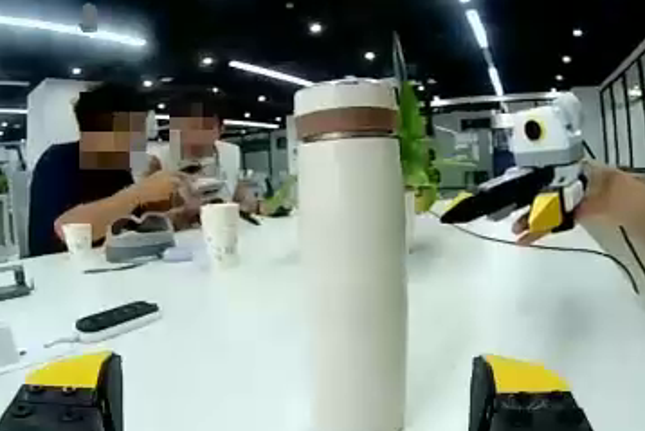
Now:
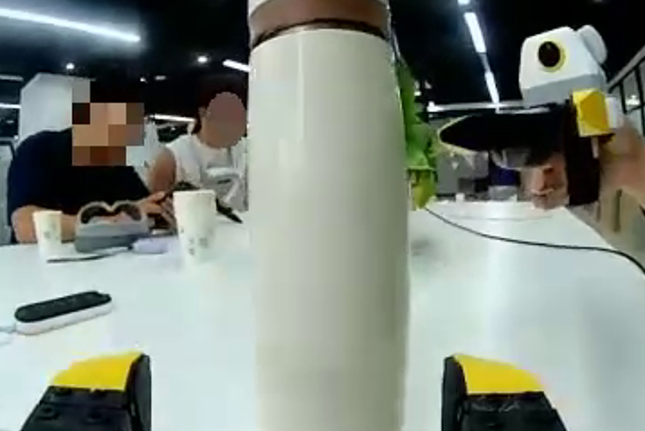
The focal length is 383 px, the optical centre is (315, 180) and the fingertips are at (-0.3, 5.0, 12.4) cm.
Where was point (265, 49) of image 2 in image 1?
[310, 147]
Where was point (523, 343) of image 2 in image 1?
[511, 330]
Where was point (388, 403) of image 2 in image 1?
[400, 373]
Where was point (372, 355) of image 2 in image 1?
[387, 348]
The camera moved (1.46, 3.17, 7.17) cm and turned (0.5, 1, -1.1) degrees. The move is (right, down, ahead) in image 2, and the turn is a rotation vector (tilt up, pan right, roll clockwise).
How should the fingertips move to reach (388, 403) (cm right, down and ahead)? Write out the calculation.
Same point in image 1: (400, 373)
Lens distortion: too large to triangulate
Estimated depth ≈ 13.2 cm
Right of the camera ≈ 2.9 cm
Down from the camera ≈ 8.9 cm
From the fingertips = (right, down, depth) - fingertips = (2.9, 8.9, 13.2) - (-0.3, 5.0, 12.4) = (3.2, 3.9, 0.8) cm
If I closed now, would that point be between the fingertips? no
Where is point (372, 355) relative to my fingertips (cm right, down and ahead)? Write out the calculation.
Same point in image 1: (387, 348)
Lens distortion: too large to triangulate
Estimated depth ≈ 12.8 cm
Right of the camera ≈ 2.1 cm
Down from the camera ≈ 6.4 cm
From the fingertips = (right, down, depth) - fingertips = (2.1, 6.4, 12.8) - (-0.3, 5.0, 12.4) = (2.4, 1.4, 0.4) cm
If I closed now, would that point be between the fingertips? maybe
